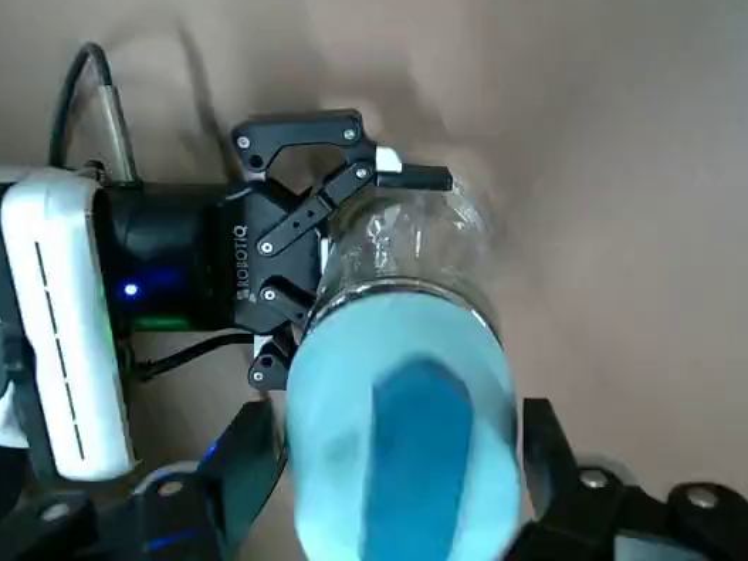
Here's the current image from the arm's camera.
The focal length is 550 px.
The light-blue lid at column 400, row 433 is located two inches from the end effector's fingertips.
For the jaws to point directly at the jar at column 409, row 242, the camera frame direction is up.
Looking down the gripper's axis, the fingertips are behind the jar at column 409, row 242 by two inches.
